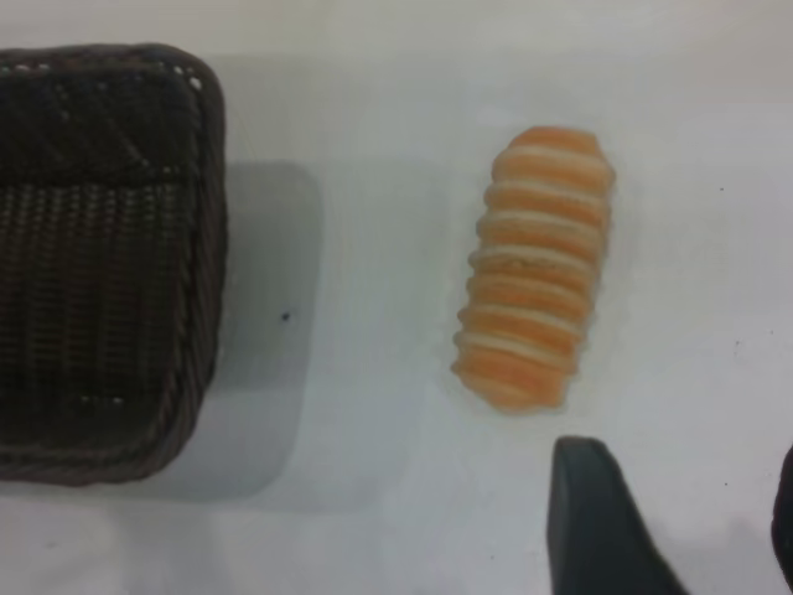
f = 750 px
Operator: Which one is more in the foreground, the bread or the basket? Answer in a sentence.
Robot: The nearer one is the bread.
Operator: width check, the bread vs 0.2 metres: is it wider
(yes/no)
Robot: No.
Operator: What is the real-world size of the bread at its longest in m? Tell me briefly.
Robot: About 0.146 metres.
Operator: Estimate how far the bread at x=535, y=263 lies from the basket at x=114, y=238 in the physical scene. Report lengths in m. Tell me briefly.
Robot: approx 0.252 metres
